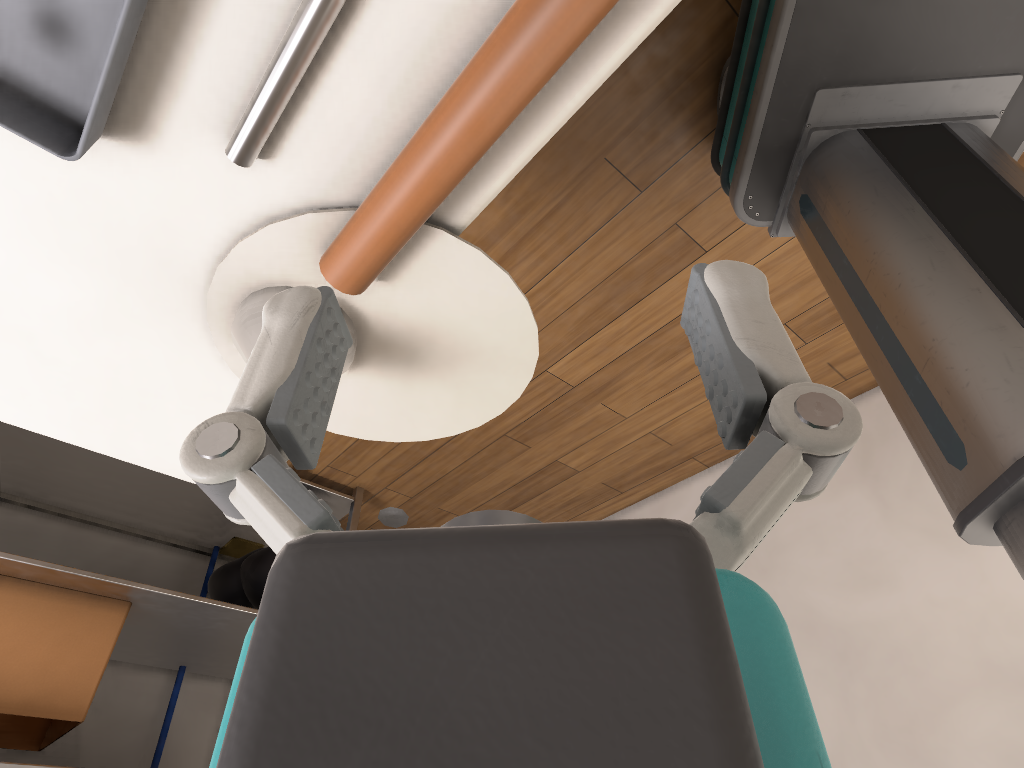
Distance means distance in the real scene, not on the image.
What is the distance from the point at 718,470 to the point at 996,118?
1.51 m

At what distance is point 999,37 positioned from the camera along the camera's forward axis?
0.86 metres

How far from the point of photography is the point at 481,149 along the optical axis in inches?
12.42

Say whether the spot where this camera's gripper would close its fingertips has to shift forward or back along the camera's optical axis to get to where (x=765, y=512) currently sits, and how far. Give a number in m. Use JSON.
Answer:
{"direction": "back", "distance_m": 0.039}

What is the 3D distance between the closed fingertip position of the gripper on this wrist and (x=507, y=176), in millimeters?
270

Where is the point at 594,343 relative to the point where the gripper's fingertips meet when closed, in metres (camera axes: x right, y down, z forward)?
(0.248, -0.105, 1.614)

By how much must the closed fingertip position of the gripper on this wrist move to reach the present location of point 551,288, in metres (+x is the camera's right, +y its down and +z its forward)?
(0.107, -0.243, 1.450)

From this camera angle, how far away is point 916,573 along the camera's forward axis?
1599mm

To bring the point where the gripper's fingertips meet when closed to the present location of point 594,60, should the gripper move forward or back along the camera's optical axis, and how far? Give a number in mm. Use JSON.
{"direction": "forward", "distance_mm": 192}

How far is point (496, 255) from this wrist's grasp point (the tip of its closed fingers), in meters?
1.40

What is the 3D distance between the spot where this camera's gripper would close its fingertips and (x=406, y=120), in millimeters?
262

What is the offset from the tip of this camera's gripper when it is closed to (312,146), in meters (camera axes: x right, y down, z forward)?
(-0.119, -0.125, 0.227)

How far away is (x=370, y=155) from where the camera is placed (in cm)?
35.0

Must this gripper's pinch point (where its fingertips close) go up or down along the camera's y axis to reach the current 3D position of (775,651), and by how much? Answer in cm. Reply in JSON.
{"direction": "down", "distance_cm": 4.2}

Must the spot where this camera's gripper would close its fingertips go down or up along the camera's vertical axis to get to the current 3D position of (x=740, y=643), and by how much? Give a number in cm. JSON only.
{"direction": "down", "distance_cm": 4.1}

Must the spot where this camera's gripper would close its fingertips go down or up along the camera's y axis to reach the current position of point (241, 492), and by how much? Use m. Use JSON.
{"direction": "down", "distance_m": 0.033}

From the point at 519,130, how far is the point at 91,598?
6.501 ft

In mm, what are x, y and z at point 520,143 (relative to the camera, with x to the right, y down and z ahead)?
(5, -144, 346)

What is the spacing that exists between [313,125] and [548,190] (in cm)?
107.1

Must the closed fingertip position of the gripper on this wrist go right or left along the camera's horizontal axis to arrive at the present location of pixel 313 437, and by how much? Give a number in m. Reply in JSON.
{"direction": "left", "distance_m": 0.035}
